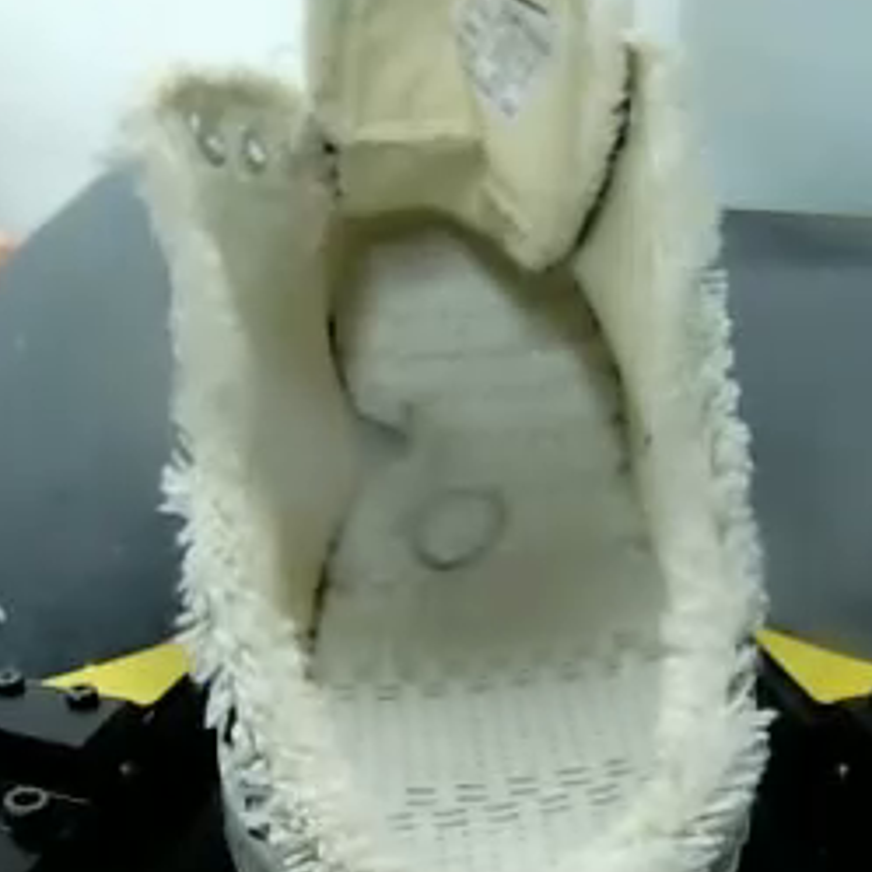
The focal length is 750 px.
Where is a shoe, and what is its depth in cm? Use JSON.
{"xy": [471, 558], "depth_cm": 13.2}
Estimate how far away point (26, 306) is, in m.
0.276
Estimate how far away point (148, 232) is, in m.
0.355
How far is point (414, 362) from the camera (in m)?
0.170
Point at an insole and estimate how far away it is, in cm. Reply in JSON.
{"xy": [485, 656], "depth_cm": 11.3}
